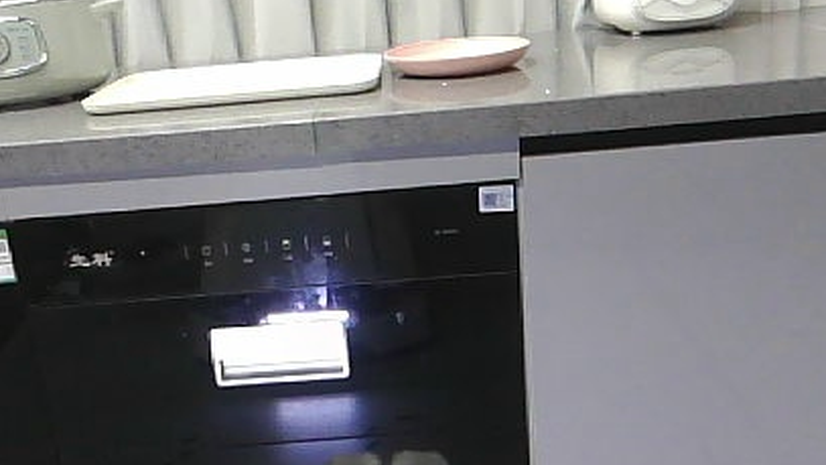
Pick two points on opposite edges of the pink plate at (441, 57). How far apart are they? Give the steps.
Actual span ~ 17.6 cm
Edges: (389, 62), (524, 51)
Apparent span = sqrt((524 - 389)**2 + (62 - 51)**2) = 135 px
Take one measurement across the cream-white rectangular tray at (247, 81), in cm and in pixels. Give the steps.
Actual span ~ 38.1 cm
Edges: (89, 95), (380, 70)
Apparent span = sqrt((380 - 89)**2 + (95 - 70)**2) = 292 px
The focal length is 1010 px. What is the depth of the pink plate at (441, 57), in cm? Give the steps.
Depth = focal length * actual span / apparent span = 1010 * 17.6 / 135 = 131.7 cm
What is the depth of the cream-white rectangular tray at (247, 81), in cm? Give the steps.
Depth = focal length * actual span / apparent span = 1010 * 38.1 / 292 = 131.8 cm
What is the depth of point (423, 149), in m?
1.13
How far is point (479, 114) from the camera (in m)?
1.10
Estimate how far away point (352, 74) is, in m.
1.34
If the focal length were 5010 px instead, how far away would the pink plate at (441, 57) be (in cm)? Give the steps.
Depth = focal length * actual span / apparent span = 5010 * 17.6 / 135 = 653.2 cm
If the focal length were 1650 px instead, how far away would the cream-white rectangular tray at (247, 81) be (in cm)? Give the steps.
Depth = focal length * actual span / apparent span = 1650 * 38.1 / 292 = 215.3 cm
